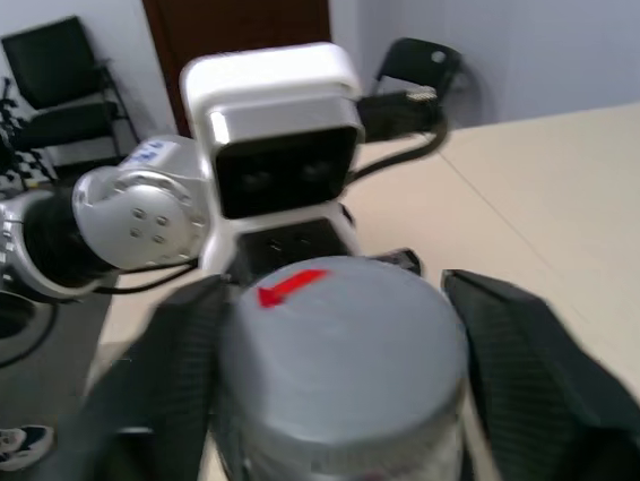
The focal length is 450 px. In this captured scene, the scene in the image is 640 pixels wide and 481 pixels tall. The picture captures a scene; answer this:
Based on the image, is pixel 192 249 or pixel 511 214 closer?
pixel 192 249

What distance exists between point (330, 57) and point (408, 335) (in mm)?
81

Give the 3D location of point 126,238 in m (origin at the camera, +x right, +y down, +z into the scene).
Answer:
(-0.097, -0.001, 0.220)

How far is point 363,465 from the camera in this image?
68mm

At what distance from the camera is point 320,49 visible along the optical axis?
123 mm

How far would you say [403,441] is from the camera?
6.8 centimetres

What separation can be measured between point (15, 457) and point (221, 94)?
1.296 m

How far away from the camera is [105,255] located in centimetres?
22.6

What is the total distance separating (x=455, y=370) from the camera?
75 mm

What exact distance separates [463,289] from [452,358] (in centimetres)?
2.0

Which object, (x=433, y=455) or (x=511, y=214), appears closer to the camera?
(x=433, y=455)

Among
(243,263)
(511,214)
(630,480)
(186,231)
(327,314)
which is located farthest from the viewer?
(511,214)

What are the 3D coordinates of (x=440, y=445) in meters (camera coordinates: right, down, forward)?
(0.020, 0.034, 0.074)

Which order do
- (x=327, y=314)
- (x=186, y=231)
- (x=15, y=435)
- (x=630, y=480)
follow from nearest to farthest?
(x=630, y=480) < (x=327, y=314) < (x=186, y=231) < (x=15, y=435)

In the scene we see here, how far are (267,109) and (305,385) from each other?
2.88 inches

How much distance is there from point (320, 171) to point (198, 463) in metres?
0.087

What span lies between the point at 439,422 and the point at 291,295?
3.5 centimetres

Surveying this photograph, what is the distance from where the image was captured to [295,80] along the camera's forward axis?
0.117m

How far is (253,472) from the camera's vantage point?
0.078m

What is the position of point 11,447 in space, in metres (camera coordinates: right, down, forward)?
(-0.753, 0.507, 1.044)

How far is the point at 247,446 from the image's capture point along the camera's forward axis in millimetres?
76

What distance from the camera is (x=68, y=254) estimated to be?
22.9 cm

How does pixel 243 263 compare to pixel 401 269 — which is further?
pixel 243 263
